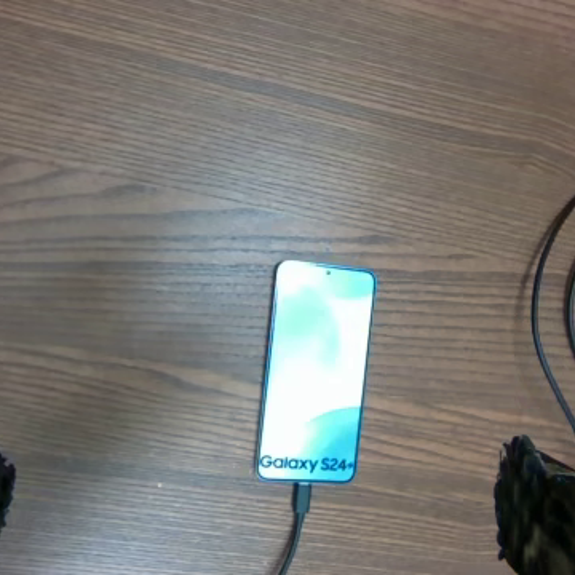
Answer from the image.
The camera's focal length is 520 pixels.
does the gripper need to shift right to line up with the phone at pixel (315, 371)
Yep.

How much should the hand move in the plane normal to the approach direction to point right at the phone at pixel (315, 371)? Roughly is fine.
It's 4 centimetres to the right and 15 centimetres down.

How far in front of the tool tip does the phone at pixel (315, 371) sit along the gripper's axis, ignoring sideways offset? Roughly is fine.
24 centimetres from the fingertips.

